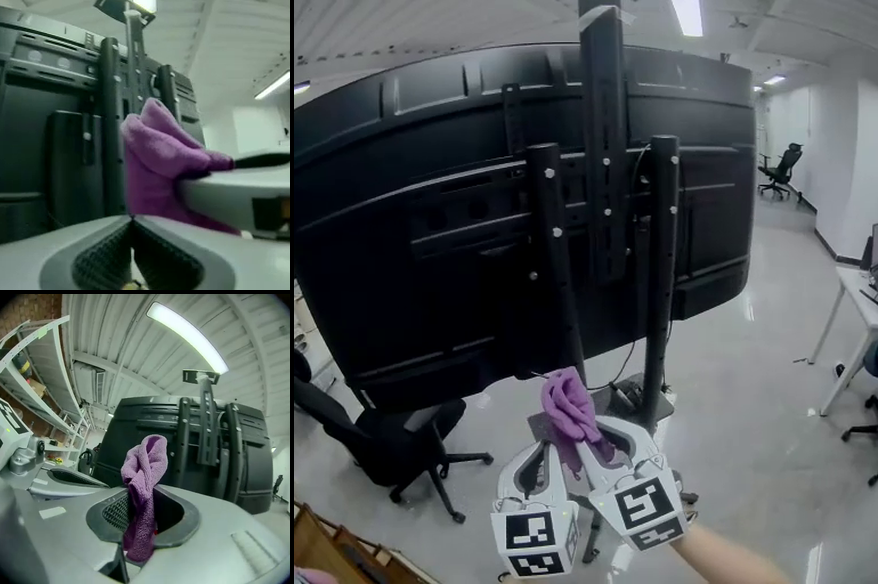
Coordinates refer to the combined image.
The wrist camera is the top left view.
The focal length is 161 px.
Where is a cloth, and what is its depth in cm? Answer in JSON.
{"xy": [156, 158], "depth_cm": 11.5}
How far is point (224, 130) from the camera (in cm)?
385.5
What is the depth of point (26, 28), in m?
0.380
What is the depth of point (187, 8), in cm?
150.8
